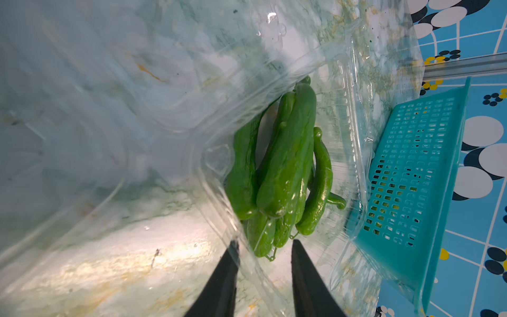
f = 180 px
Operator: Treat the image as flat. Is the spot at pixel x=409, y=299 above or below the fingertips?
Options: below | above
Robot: below
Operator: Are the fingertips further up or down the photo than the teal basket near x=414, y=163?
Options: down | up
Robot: down
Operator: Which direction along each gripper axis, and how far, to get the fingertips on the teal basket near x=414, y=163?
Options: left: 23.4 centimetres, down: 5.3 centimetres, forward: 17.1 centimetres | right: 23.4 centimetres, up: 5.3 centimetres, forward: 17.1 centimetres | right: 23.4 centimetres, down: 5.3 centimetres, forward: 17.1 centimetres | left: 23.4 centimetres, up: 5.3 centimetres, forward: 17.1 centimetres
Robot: right: 23.4 centimetres, down: 5.3 centimetres, forward: 17.1 centimetres
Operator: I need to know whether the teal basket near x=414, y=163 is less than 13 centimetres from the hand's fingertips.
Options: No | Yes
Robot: No
